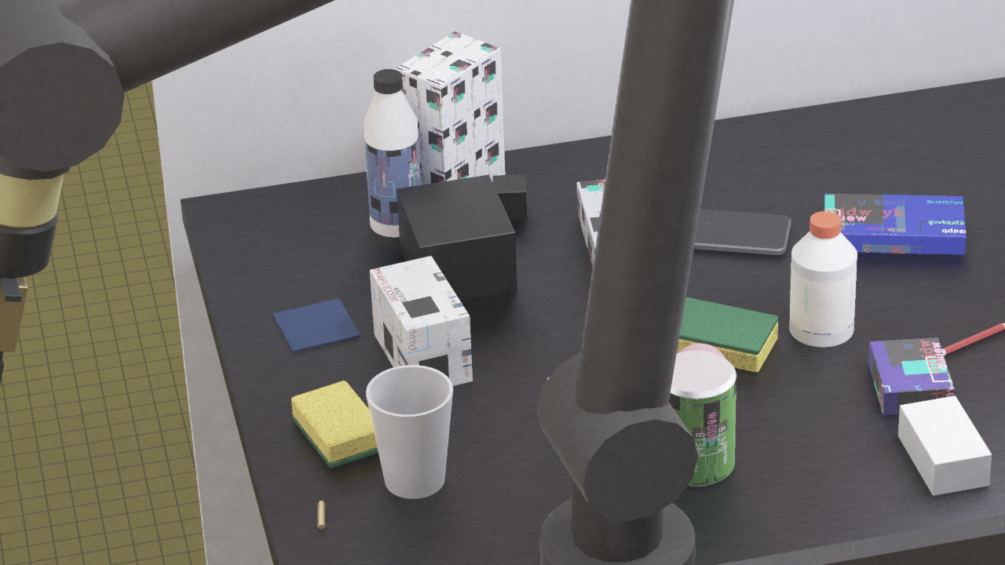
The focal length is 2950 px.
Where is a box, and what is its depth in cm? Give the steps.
Location: (944, 446)
Opposite edges: (914, 463), (975, 427)
Size in the image = sqrt((975 - 914)**2 + (463 - 427)**2) = 71 px
True size ~ 6.6 cm
Distance from the camera = focal length * true size / size in the image = 2950 * 6.6 / 71 = 274.2 cm
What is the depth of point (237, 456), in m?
3.499
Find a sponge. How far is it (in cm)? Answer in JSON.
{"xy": [729, 332], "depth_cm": 292.3}
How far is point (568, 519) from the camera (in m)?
2.676
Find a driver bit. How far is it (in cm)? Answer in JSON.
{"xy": [321, 515], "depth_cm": 273.8}
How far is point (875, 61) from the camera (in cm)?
339.8
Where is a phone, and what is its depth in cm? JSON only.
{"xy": [742, 232], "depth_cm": 310.7}
